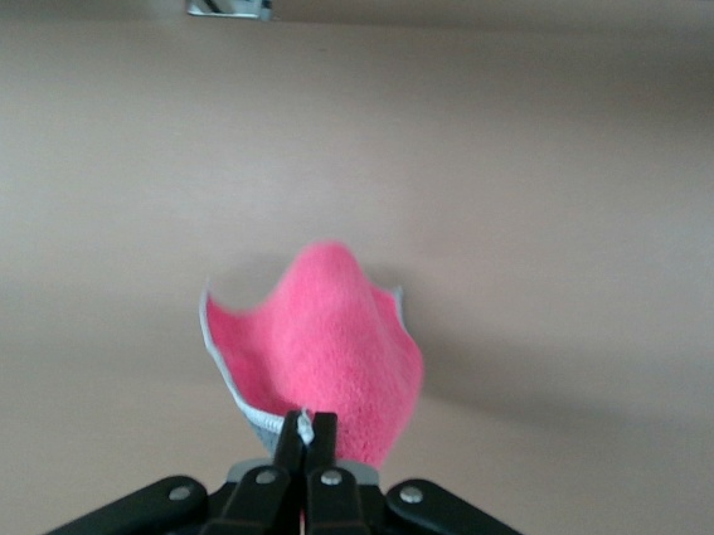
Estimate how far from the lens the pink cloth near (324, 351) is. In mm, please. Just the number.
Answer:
200
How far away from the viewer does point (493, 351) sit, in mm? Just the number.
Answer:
462
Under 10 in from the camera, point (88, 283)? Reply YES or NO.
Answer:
NO.
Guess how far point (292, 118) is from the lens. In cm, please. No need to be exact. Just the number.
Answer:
48
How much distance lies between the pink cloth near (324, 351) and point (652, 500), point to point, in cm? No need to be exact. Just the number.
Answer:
41
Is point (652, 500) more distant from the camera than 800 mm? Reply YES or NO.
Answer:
NO.
